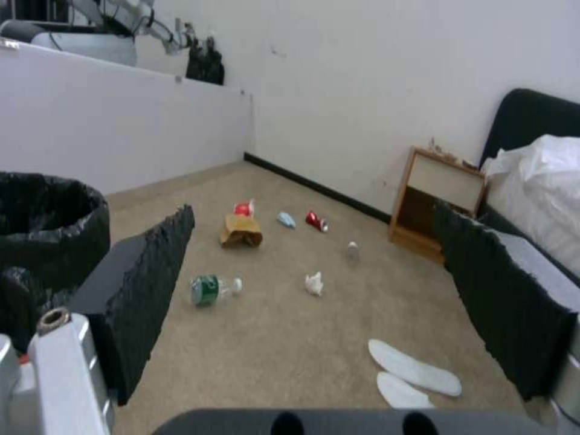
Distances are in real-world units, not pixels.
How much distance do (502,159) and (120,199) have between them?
1811mm

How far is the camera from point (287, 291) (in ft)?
3.448

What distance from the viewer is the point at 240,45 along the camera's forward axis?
7.329 ft

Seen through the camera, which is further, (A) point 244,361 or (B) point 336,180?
(B) point 336,180

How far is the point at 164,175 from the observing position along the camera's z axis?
1516 mm

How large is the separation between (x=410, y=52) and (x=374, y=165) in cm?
58.0

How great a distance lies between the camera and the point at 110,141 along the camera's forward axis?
117.6cm

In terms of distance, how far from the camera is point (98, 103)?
1.092 meters

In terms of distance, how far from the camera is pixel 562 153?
1387 mm

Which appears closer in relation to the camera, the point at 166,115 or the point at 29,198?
the point at 29,198

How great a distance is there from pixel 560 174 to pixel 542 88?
915 mm

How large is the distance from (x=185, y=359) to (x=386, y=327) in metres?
0.693

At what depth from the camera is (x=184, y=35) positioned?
1.761 m

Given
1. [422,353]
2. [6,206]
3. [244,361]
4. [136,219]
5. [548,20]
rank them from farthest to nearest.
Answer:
[548,20] > [136,219] > [422,353] > [244,361] > [6,206]

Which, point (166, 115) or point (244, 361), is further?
point (166, 115)

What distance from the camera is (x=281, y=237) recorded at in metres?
1.401

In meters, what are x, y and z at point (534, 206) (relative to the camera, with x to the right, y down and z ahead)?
(0.968, -0.038, 1.155)

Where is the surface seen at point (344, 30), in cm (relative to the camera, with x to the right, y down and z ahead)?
(36.1, -96.4, 198.4)

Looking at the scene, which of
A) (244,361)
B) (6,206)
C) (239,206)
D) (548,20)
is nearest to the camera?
(6,206)

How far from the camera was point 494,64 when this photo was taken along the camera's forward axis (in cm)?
173.4

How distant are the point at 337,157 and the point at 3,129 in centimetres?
174.4

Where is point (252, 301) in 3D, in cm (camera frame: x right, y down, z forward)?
(-12.5, 19.8, 94.8)

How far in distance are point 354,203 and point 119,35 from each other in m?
1.624
